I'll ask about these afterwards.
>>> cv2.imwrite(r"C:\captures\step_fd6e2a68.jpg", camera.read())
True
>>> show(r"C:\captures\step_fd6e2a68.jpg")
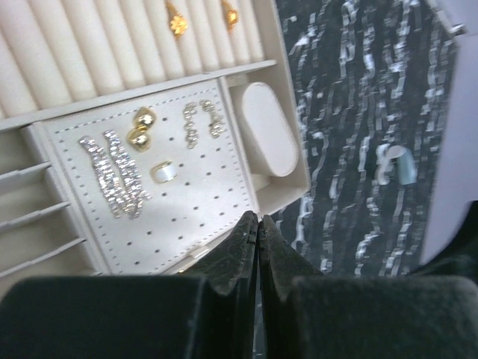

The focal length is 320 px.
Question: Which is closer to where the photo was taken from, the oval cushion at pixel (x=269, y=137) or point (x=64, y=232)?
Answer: Point (x=64, y=232)

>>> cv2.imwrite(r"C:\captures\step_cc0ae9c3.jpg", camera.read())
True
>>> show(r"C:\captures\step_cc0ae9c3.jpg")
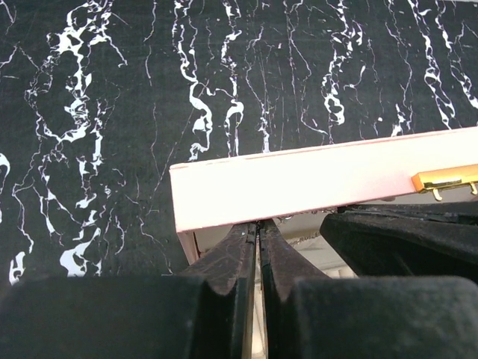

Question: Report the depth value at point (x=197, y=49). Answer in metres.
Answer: 0.410 metres

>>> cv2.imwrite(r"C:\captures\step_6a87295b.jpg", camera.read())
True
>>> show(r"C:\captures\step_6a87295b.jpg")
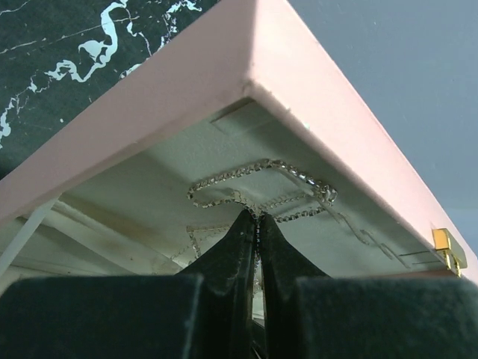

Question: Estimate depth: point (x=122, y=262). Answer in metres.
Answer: 0.179 metres

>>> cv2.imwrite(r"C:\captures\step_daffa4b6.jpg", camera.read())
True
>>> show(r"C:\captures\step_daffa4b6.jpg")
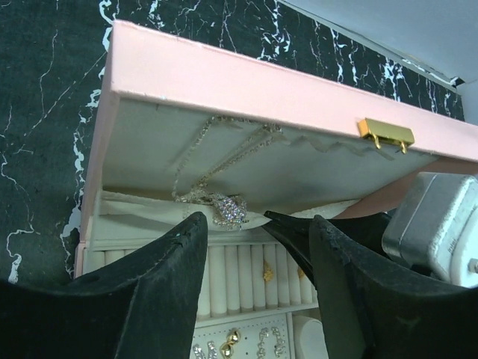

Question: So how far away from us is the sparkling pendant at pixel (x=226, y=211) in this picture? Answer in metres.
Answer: 0.238 metres

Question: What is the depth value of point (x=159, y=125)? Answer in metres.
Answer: 0.143 metres

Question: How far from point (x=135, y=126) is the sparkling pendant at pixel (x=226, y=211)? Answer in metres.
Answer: 0.113 metres

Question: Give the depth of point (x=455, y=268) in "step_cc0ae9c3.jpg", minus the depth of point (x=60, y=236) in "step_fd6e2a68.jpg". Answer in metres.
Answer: -0.089 metres

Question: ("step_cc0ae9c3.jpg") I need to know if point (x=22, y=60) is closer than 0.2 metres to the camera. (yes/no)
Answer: No

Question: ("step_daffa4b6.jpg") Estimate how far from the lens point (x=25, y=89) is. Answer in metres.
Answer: 0.306 metres

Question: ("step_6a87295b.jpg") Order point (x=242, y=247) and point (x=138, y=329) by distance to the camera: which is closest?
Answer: Point (x=138, y=329)

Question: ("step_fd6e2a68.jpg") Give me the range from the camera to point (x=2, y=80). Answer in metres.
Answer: 0.148 metres

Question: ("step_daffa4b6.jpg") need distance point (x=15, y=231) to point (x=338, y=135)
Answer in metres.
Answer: 0.274 metres

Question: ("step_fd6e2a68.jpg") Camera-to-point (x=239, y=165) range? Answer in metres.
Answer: 0.222 metres

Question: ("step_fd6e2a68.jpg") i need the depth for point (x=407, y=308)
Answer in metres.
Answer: 0.030 metres

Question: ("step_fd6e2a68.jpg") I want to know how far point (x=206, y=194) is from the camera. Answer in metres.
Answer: 0.208 metres

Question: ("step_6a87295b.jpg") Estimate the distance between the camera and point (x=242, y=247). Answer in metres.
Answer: 0.100 metres

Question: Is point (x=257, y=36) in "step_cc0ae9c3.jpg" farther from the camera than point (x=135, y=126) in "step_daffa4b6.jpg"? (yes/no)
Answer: Yes

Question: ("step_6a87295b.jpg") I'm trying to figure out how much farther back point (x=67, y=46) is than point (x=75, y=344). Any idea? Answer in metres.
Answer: 0.232 metres

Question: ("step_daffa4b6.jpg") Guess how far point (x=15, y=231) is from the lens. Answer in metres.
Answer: 0.279 metres

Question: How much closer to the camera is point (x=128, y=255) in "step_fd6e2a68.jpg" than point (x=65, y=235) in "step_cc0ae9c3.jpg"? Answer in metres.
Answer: 0.166 metres

